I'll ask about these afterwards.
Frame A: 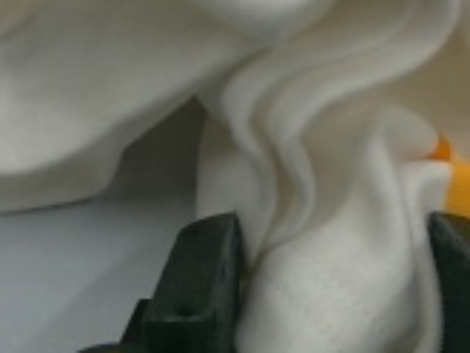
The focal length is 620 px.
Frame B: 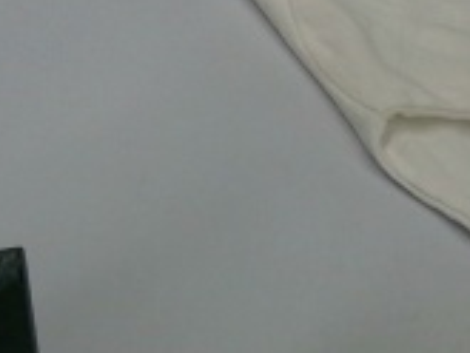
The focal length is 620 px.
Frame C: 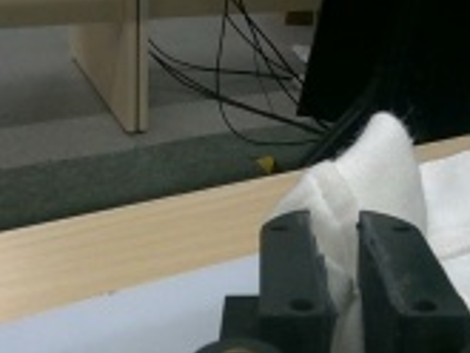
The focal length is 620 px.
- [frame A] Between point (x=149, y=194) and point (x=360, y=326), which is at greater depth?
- point (x=149, y=194)
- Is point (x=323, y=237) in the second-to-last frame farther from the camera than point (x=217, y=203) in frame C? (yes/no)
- no
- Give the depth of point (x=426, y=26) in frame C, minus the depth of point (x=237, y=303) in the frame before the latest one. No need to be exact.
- 110 cm
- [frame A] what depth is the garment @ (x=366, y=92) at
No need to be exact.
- approx. 10 cm
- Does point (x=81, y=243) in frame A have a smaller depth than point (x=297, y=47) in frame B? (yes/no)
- yes
